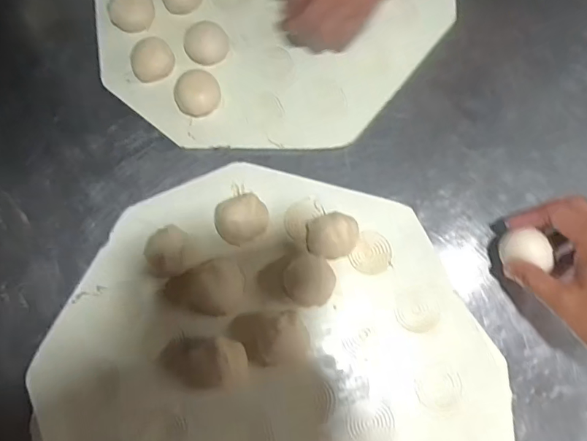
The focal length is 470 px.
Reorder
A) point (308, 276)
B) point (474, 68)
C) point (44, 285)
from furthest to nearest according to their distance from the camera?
point (474, 68)
point (44, 285)
point (308, 276)

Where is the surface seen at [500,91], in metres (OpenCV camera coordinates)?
(0.230, -0.143, 0.519)

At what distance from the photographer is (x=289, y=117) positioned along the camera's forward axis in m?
0.517

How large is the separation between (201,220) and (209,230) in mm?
14

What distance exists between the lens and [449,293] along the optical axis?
456mm

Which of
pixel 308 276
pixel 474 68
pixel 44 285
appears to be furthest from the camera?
pixel 474 68

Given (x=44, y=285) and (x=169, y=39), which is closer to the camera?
(x=44, y=285)

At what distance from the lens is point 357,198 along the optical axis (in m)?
0.484

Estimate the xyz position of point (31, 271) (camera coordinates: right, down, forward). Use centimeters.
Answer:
(-27.0, 5.3, 48.1)

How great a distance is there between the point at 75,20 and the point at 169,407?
454 mm

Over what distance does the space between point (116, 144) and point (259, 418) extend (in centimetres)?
32.6

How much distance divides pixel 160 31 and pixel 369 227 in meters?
0.339

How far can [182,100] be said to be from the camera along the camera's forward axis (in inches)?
20.27

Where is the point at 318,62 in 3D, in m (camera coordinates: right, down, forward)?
(0.029, -0.180, 0.532)

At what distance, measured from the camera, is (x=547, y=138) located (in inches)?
20.05

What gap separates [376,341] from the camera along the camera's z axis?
44.5 cm

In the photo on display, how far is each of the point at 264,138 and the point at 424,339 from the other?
0.266 meters

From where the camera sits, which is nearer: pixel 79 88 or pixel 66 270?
pixel 66 270

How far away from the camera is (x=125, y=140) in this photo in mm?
520

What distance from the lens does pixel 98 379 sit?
43.2 cm

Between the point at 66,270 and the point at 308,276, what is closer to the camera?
the point at 308,276

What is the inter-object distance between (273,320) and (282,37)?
322mm

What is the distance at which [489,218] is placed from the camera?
1.594ft
